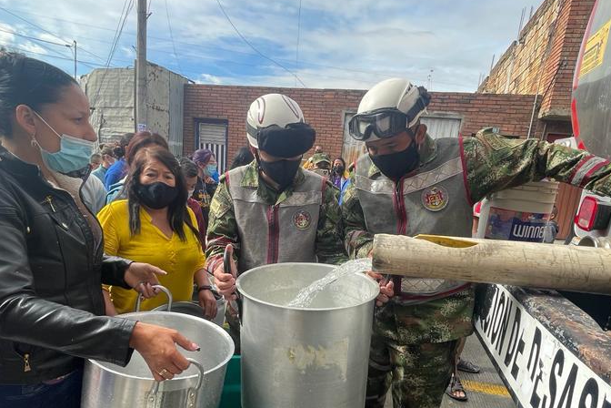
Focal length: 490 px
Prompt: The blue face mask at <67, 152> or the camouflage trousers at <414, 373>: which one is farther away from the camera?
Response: The camouflage trousers.

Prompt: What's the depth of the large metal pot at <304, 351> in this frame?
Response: 1.19 metres.

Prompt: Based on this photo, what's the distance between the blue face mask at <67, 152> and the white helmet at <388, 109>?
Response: 0.96 metres.

